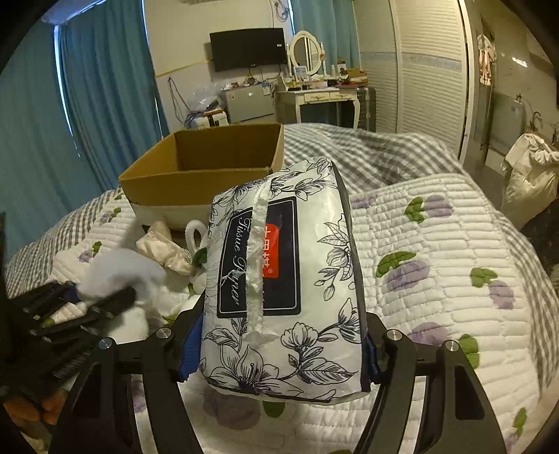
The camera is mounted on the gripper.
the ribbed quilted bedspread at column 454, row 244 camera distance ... 7.4 in.
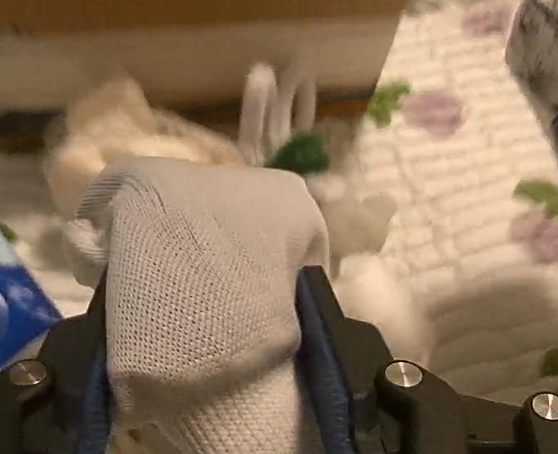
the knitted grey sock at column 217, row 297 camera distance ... 3.8 in.
